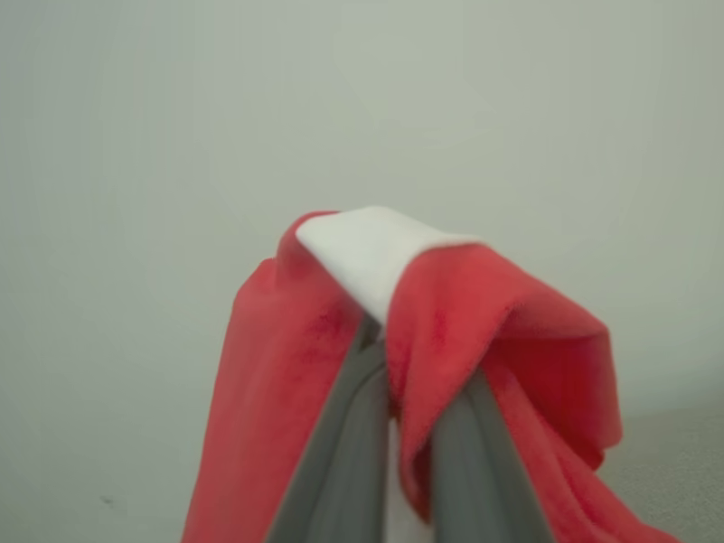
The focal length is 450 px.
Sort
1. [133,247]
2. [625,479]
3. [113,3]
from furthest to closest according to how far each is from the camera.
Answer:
[133,247] > [113,3] > [625,479]

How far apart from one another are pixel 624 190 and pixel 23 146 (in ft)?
3.156

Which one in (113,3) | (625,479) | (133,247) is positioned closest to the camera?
(625,479)

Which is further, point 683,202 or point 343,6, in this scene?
point 683,202

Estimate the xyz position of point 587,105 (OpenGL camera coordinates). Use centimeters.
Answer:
(36.5, 27.0, -70.3)

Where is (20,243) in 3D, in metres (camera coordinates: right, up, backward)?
(-0.535, 0.044, -0.716)

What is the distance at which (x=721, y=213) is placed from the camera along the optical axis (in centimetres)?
77.8

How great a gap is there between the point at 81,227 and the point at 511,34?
0.726m

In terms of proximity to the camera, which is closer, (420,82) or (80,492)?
(420,82)

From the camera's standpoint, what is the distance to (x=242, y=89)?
0.670m

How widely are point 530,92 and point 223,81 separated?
1.541ft

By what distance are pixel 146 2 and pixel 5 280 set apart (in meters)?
0.485

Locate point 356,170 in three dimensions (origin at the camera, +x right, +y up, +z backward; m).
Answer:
(-0.009, 0.162, -0.716)

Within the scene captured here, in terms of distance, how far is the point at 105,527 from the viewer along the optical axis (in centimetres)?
86.2

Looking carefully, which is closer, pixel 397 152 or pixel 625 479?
pixel 625 479

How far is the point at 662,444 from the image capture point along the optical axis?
50.6 centimetres

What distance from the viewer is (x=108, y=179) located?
69.6 cm

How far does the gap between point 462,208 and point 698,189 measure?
436 mm

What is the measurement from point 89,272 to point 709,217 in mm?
1077

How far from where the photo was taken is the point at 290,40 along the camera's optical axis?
2.138 feet

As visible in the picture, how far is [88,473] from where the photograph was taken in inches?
32.69

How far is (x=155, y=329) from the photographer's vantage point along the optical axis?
769 mm

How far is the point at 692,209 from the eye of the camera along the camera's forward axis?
0.772 m
